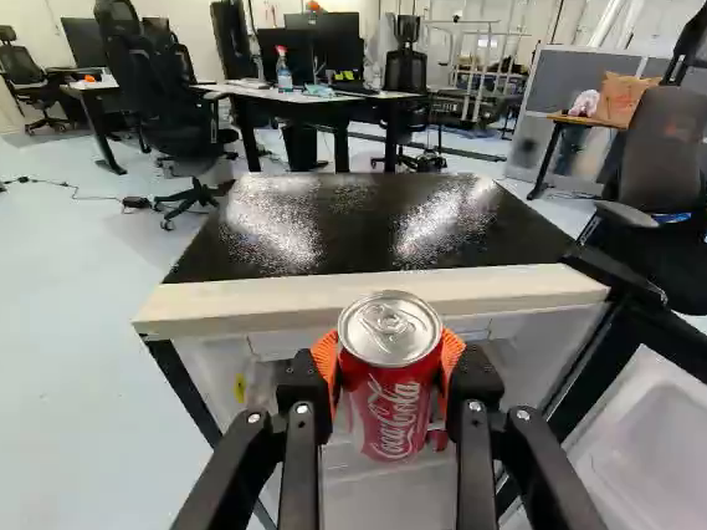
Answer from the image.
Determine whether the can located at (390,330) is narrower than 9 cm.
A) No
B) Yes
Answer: B
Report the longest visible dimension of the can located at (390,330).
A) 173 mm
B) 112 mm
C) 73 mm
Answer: B
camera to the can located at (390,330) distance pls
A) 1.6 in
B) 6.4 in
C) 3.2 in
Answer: B
